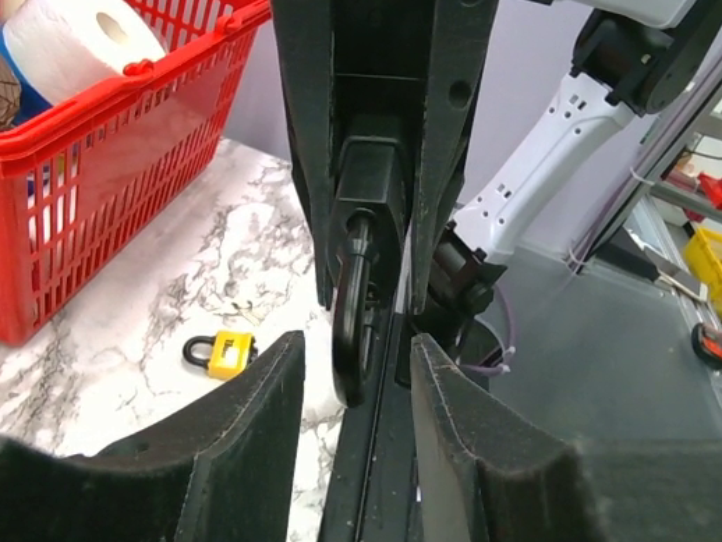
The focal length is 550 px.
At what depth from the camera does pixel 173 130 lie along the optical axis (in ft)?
1.839

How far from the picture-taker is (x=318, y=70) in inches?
7.50

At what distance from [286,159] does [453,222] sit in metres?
0.402

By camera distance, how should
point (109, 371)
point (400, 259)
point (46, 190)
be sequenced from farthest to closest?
point (109, 371) > point (46, 190) > point (400, 259)

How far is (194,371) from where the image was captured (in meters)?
0.526

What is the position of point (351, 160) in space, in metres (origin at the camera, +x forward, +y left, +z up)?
(0.195, 0.003, 0.039)

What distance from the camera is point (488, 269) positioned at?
1.851 feet

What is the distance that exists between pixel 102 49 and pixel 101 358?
0.871ft

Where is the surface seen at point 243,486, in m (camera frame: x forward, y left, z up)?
(0.085, 0.018, -0.034)

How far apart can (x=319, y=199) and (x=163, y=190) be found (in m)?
0.475

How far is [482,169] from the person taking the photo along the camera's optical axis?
0.849 meters

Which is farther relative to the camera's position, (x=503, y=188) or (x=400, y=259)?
(x=503, y=188)

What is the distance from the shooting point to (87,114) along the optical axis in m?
0.360

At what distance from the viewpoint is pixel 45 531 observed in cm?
4.2

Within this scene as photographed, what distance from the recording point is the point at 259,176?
79.2 centimetres

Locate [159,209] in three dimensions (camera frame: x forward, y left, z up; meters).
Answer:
(0.650, 0.236, 0.072)

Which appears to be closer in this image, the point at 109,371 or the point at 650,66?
the point at 650,66

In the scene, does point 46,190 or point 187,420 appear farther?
point 46,190

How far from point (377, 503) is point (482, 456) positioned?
1.517ft

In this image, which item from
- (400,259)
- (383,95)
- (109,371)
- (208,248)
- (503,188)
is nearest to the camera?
(400,259)

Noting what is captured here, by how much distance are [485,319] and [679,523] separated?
2.351ft

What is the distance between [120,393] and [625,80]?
522 millimetres

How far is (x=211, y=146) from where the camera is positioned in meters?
0.717
